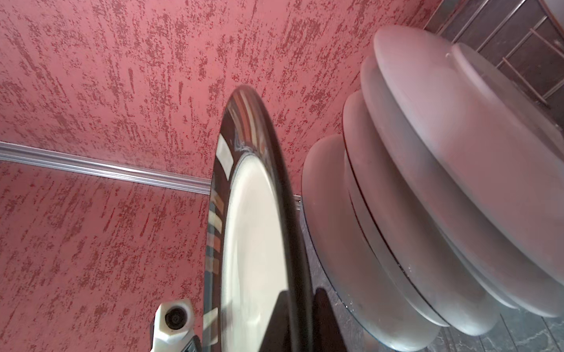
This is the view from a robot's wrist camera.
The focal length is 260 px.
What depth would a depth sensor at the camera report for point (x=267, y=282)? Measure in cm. 14.6
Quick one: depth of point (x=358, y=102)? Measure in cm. 19.0
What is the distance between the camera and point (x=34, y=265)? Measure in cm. 66.5
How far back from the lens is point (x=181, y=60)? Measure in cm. 47.2
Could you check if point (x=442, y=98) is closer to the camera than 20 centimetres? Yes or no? yes
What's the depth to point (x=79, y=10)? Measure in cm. 40.3
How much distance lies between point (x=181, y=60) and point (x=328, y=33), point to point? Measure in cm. 26.3
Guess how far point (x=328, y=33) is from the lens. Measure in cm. 41.3
